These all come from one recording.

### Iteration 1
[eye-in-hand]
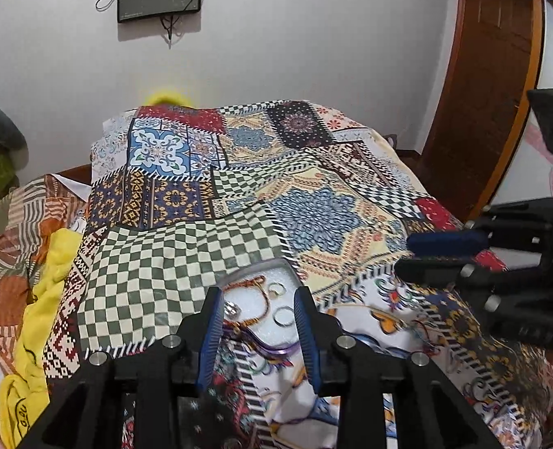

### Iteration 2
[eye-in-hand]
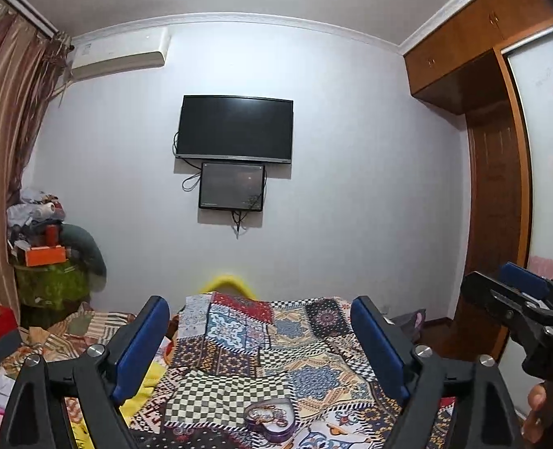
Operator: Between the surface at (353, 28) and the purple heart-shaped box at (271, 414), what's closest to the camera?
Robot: the purple heart-shaped box at (271, 414)
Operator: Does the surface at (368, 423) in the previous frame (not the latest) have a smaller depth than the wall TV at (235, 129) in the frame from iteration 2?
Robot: yes
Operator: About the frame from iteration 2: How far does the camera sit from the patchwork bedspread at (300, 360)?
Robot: 23.5 inches
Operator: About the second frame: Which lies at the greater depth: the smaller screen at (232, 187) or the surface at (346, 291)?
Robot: the surface at (346, 291)
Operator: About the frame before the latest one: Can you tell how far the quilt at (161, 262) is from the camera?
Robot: 10.7 inches
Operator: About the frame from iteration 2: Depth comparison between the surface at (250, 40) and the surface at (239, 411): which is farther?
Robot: the surface at (250, 40)
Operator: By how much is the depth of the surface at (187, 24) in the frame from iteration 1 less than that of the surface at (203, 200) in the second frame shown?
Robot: 23.8 inches
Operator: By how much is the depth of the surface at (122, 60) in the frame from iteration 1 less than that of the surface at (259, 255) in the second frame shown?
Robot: 30.0 inches
